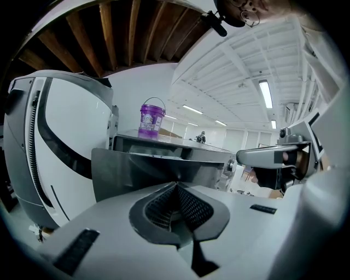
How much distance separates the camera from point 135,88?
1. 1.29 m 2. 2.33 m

1. 1.29 m

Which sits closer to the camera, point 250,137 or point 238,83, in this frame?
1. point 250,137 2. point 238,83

2. point 238,83

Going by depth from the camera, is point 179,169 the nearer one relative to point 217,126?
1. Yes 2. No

1. Yes

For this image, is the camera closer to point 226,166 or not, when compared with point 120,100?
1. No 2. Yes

2. Yes

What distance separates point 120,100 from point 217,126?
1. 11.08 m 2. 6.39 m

2. 6.39 m

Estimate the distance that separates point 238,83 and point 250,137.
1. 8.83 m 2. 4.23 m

2. 4.23 m

